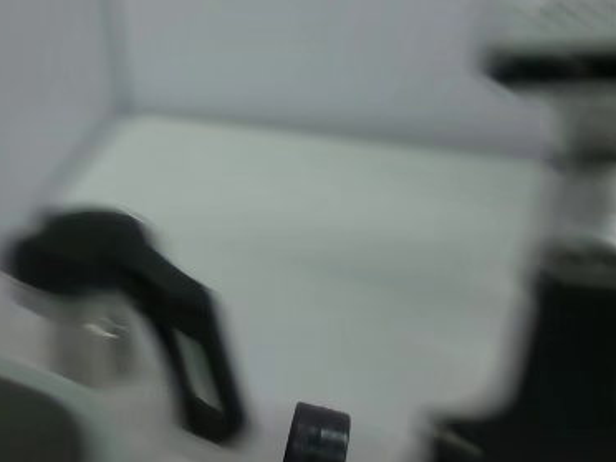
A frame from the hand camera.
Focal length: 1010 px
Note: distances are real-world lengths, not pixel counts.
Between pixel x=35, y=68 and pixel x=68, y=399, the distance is 49 cm.
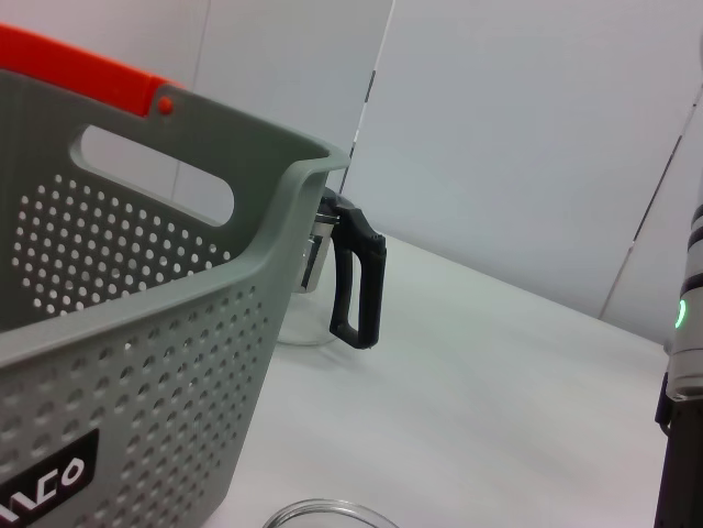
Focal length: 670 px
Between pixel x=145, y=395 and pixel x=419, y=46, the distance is 73 cm.
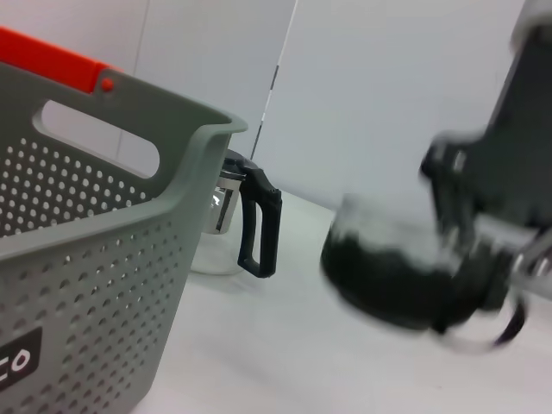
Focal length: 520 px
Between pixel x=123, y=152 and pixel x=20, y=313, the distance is 46 cm.
